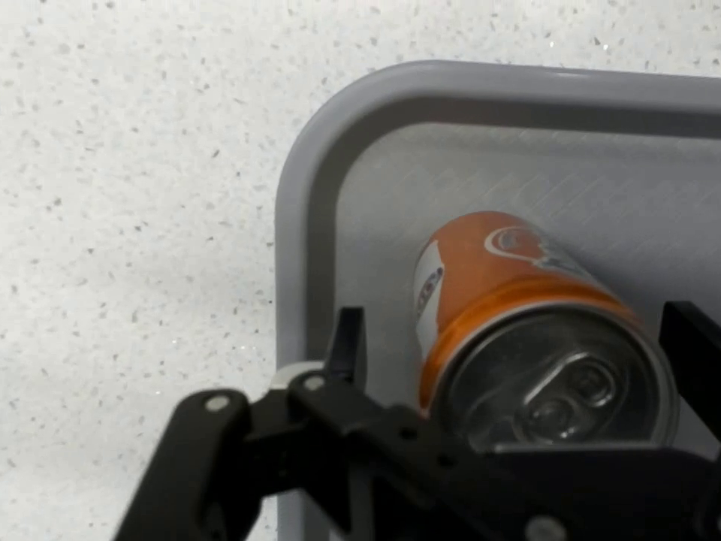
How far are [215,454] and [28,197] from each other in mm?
173

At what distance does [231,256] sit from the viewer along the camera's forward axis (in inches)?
8.77

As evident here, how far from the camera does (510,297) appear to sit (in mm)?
131

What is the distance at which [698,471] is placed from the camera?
0.08 metres

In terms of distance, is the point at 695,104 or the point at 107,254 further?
the point at 107,254

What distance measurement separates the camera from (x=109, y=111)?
0.21m

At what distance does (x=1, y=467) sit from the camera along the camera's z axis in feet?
0.84

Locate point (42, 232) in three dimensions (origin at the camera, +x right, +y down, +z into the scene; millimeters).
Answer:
(-123, -15, 226)

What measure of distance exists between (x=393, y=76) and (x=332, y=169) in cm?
4.0

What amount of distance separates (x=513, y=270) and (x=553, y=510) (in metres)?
0.08

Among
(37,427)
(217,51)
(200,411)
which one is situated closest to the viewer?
(200,411)

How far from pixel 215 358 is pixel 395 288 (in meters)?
0.08

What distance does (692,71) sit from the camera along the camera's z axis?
0.19 metres

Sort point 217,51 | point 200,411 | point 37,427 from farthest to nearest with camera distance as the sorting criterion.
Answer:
1. point 37,427
2. point 217,51
3. point 200,411

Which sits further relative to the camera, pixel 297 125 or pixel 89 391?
pixel 89 391

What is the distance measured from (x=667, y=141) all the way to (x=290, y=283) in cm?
15.1

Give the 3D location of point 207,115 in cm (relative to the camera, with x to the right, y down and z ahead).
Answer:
(-5.6, -5.8, 20.9)

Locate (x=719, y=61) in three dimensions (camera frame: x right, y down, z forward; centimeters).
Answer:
(13.1, -7.7, 18.9)

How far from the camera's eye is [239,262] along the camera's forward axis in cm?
22.3

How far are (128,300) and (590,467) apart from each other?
196 millimetres

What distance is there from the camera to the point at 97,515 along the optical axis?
0.851 ft

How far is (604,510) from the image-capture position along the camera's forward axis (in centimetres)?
7.7

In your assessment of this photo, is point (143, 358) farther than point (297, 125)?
Yes
